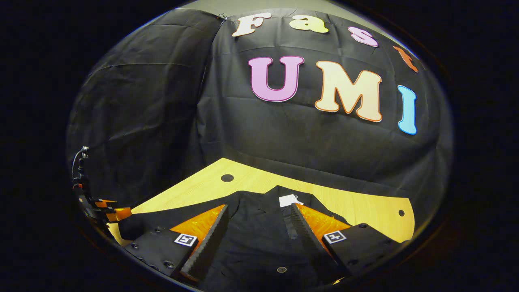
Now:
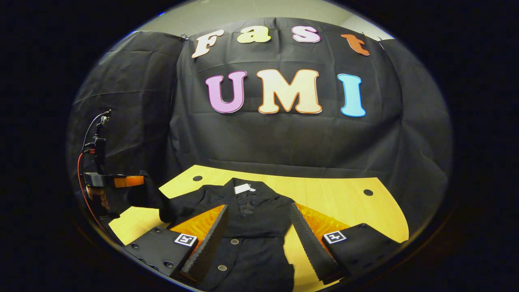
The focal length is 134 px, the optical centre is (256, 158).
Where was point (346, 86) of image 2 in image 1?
[404, 99]
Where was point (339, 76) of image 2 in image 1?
[399, 87]
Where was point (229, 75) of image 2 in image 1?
[281, 59]
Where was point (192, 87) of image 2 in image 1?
[230, 67]
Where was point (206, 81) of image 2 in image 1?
[250, 62]
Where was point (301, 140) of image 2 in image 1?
[352, 149]
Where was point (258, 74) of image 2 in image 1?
[318, 63]
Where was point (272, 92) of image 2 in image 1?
[333, 87]
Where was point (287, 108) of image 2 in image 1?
[347, 110]
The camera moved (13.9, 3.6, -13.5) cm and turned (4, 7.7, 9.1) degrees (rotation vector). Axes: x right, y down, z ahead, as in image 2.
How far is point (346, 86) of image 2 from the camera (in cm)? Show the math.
Match in image 1: (404, 99)
Lens distortion: too large to triangulate
Estimated depth ≈ 54.2 cm
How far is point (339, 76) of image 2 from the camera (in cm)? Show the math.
Match in image 1: (399, 87)
Lens distortion: too large to triangulate
Estimated depth ≈ 52.8 cm
